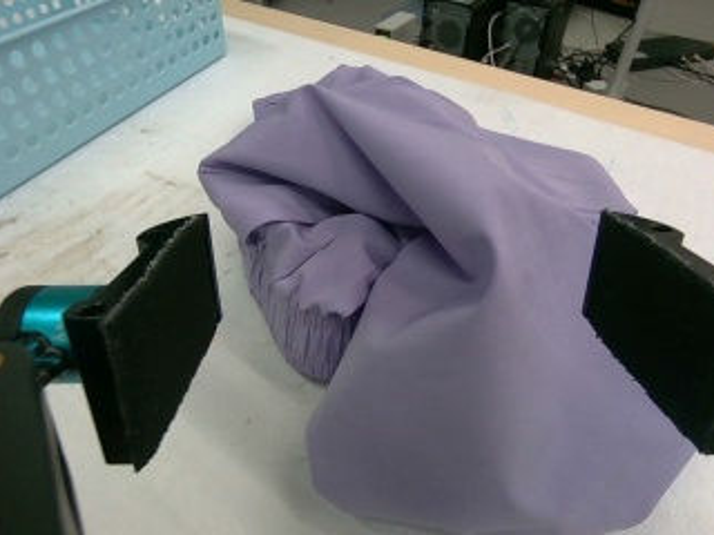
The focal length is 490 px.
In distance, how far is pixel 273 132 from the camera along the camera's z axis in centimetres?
19.1

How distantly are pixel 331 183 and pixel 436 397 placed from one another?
9.4cm

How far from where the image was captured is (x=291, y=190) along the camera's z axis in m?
0.198

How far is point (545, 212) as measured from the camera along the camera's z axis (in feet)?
0.539

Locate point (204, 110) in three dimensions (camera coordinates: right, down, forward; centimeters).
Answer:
(-11.9, -12.3, 37.9)

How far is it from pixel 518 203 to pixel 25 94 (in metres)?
0.298

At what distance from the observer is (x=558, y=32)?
1.635 metres

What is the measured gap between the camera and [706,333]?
2.94 inches

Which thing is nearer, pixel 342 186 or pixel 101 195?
pixel 342 186

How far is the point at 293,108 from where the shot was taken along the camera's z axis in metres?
0.190

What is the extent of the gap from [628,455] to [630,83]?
82.36 inches

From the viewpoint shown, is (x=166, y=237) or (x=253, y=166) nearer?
(x=166, y=237)

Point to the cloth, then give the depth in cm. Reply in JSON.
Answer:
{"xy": [449, 290], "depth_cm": 15.8}

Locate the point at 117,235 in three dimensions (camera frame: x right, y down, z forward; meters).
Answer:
(-0.137, -0.018, 0.277)

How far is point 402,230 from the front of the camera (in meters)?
0.196

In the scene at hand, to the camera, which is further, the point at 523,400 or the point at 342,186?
the point at 342,186

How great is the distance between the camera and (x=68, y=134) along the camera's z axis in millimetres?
326

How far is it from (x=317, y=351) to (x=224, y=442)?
0.176ft
